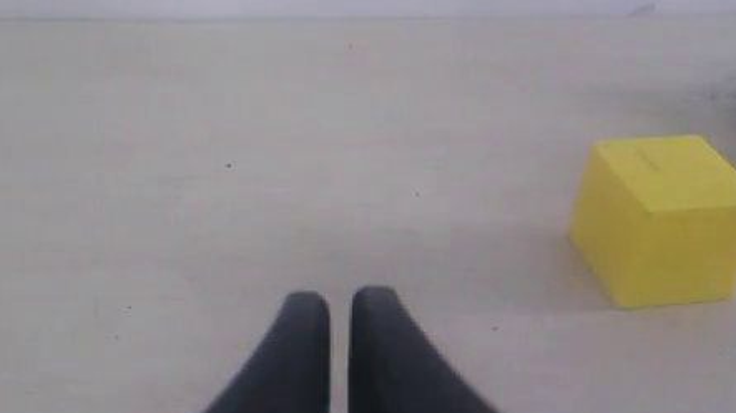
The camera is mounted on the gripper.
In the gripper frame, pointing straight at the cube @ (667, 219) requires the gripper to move down.
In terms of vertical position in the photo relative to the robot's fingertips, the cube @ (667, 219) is further up.
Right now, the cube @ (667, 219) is 28.4 cm from the gripper tips.
